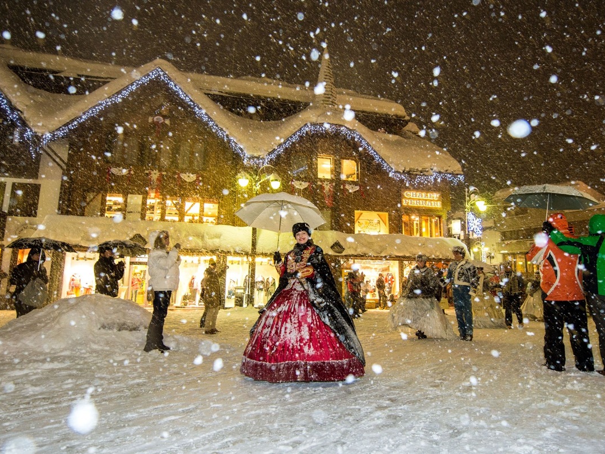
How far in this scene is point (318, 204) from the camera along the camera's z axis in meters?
20.7

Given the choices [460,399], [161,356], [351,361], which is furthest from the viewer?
[161,356]

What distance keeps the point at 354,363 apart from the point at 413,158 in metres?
19.5

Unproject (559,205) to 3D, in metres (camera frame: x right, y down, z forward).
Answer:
(4.30, -0.36, 6.62)

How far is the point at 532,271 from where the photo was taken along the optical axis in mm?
39872

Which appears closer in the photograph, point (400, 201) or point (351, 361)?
point (351, 361)

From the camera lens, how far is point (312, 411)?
3158 mm

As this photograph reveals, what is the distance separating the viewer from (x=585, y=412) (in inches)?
124

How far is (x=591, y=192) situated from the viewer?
142ft

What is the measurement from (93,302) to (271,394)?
15.3 feet

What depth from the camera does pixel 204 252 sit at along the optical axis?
689 inches

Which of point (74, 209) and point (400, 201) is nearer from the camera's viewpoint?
point (74, 209)

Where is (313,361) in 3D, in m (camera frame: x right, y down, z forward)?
(0.12, 1.41, 4.09)

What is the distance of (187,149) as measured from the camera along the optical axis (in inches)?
761

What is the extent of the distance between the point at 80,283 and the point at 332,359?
16.5m

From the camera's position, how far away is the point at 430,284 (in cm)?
842

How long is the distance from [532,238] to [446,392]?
132 feet

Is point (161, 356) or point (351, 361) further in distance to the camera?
point (161, 356)

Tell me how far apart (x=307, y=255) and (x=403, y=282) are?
1688cm

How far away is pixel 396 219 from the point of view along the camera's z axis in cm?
2159

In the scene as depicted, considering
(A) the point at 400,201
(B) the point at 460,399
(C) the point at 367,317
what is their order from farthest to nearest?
(A) the point at 400,201
(C) the point at 367,317
(B) the point at 460,399

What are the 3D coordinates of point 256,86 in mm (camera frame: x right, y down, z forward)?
(-2814, -8561, 23556)

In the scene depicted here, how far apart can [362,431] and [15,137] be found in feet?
69.5
